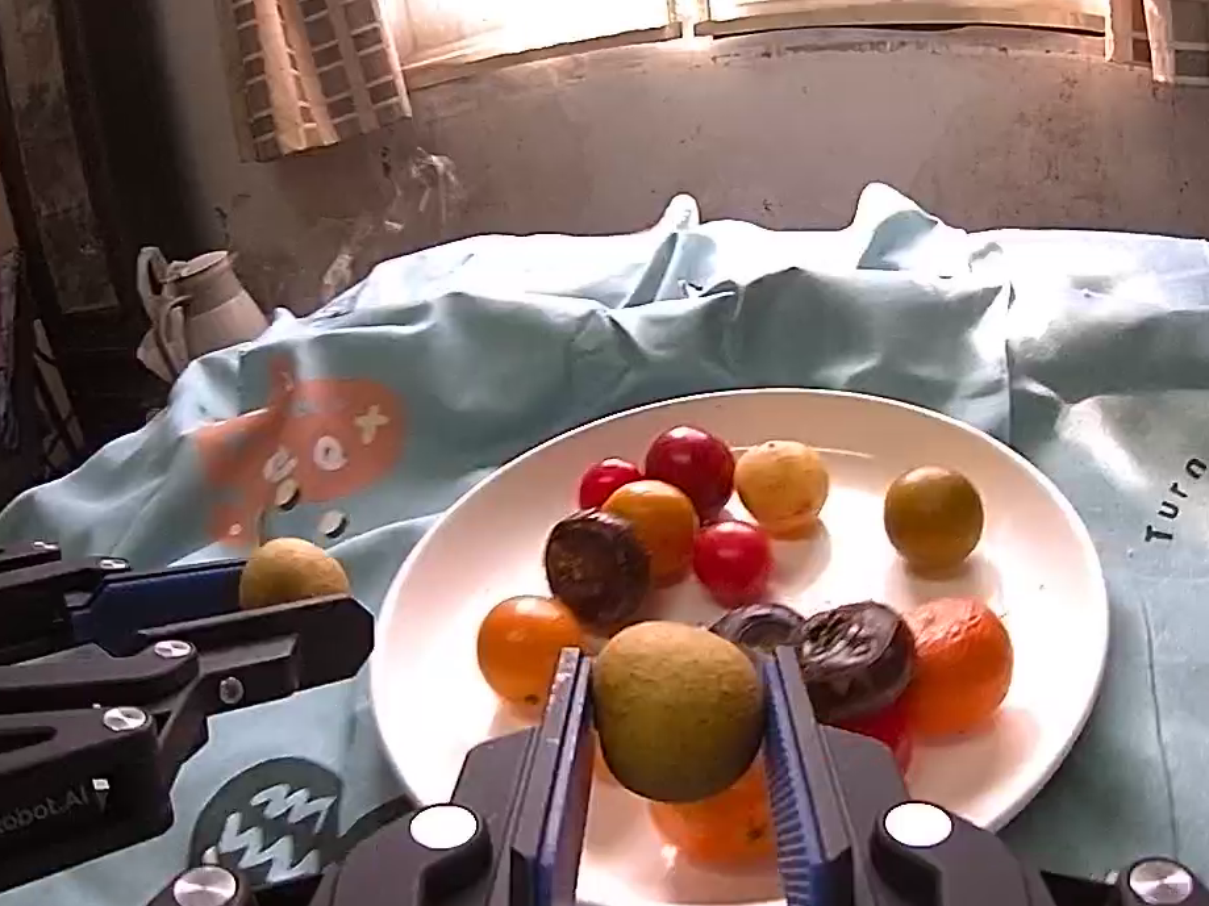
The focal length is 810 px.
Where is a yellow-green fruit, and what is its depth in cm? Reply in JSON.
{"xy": [682, 712], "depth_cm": 10.9}
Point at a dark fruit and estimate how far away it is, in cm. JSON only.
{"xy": [858, 652], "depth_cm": 20.7}
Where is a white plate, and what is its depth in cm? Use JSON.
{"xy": [1039, 568], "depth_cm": 27.1}
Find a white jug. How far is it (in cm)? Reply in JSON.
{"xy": [200, 308], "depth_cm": 93.3}
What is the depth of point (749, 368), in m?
0.415
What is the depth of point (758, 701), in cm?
11.4
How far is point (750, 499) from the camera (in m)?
0.319
